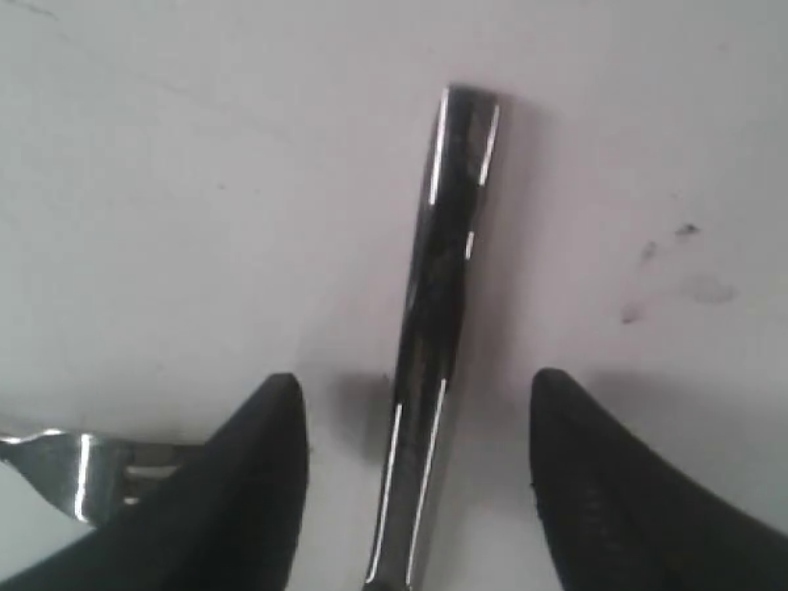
What's the sideways correction so the jaws line up with the fork at pixel <87, 473>? Use mm. Reply in plain English.
Answer: Should be 67 mm left.
In the picture from the camera on the wrist, what's the up/down difference between the fork at pixel <87, 473> and the gripper's direction line? Use mm. Reply in plain English.
Answer: 13 mm down relative to the gripper axis.
Tell me how much farther the gripper must advance to line up with the fork at pixel <87, 473>. Use mm. Reply in plain English.
Answer: Approximately 16 mm.
